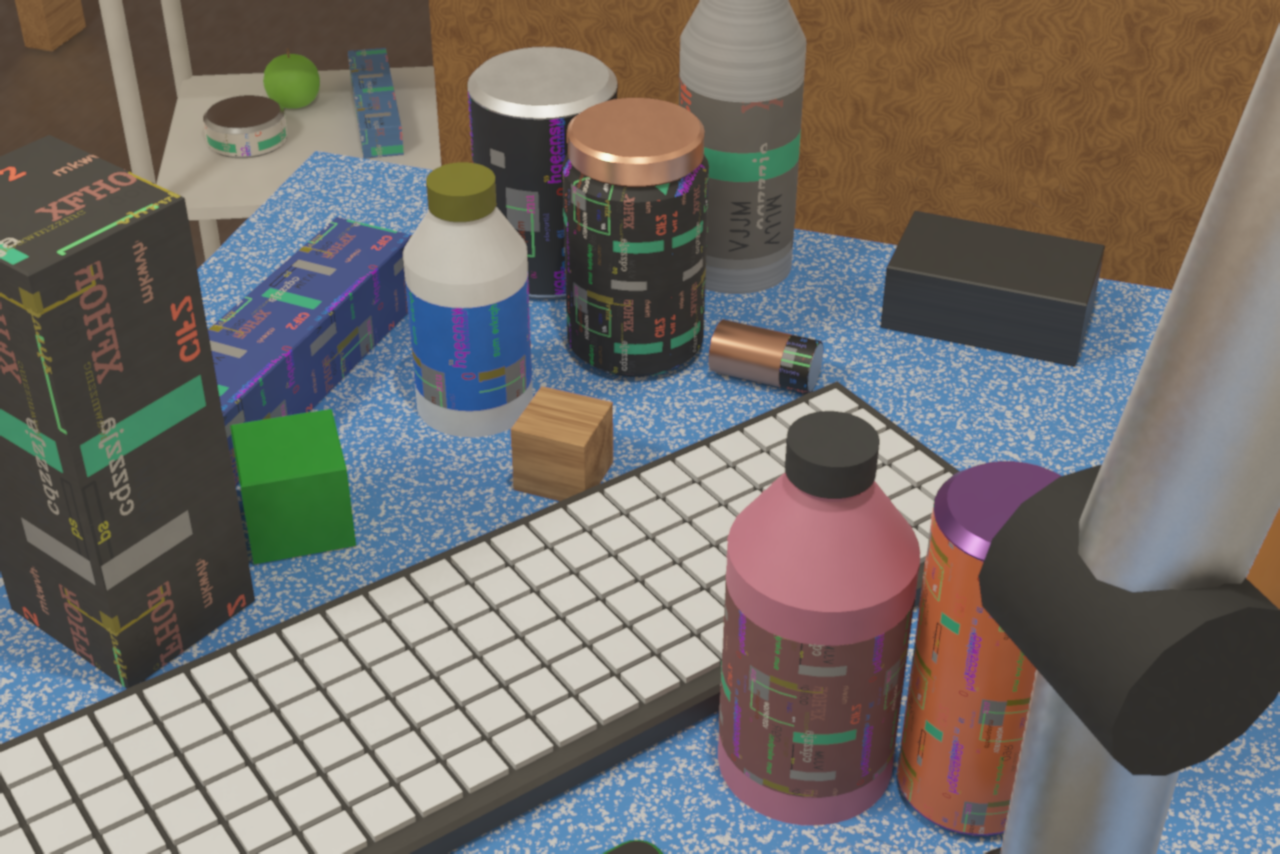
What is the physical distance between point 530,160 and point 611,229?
0.080 metres

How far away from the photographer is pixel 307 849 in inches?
23.49

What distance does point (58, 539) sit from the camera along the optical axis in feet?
2.123

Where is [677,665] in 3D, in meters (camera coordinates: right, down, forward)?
(0.014, 0.091, 0.664)

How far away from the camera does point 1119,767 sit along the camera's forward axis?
470mm

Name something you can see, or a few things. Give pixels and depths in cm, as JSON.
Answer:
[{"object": "bottle", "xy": [468, 307], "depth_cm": 76.3}, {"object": "jar", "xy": [635, 236], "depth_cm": 79.0}]

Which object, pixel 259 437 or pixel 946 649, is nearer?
pixel 946 649

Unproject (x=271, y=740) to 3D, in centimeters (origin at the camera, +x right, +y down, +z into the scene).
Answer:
(-13.4, 11.4, 63.3)

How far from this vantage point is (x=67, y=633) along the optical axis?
0.686 meters

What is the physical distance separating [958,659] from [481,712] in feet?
0.595

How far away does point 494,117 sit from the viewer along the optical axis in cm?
84.1

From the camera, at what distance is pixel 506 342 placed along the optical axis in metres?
0.782

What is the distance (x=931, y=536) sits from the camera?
0.565 meters

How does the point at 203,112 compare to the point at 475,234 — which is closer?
the point at 475,234

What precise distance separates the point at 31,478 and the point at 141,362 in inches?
2.58

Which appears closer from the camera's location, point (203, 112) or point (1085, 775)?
point (1085, 775)

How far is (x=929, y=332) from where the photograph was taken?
0.870 m

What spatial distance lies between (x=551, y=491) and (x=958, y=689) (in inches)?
9.65
